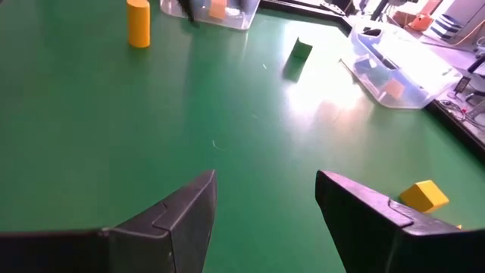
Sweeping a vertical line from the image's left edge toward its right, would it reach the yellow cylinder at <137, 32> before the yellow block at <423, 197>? Yes
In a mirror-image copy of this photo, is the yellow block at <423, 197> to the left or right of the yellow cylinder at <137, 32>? Left
